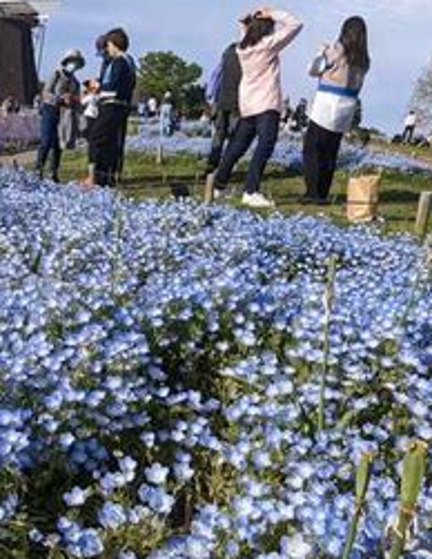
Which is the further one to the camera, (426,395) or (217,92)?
(217,92)

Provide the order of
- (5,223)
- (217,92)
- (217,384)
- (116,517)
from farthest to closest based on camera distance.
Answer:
(217,92) > (5,223) > (217,384) > (116,517)

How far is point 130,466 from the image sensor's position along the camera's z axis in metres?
2.53

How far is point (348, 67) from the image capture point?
822 centimetres

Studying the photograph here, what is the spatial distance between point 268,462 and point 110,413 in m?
0.73

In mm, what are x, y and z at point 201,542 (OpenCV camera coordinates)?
(-44, 759, 2134)

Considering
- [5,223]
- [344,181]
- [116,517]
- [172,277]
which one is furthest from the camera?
[344,181]

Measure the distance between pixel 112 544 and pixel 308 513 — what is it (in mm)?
641

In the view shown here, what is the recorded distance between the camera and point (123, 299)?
411cm

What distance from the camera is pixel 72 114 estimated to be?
1717cm

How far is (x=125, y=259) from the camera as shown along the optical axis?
4.76 meters

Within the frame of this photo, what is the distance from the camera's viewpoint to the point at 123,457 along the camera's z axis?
279 cm

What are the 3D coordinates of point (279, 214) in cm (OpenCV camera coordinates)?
(57, -60, 730)

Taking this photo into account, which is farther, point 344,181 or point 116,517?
point 344,181

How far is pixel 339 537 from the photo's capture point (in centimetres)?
218

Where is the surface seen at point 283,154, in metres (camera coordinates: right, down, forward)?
(1.33, -2.55, 16.03)

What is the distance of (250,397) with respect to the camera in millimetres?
3286

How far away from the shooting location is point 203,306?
414 cm

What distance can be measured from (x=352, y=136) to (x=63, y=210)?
78.2 ft

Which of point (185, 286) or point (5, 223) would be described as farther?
point (5, 223)

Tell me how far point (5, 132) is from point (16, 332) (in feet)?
67.9

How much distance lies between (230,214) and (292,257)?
3.73 feet

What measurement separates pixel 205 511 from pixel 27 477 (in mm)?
799
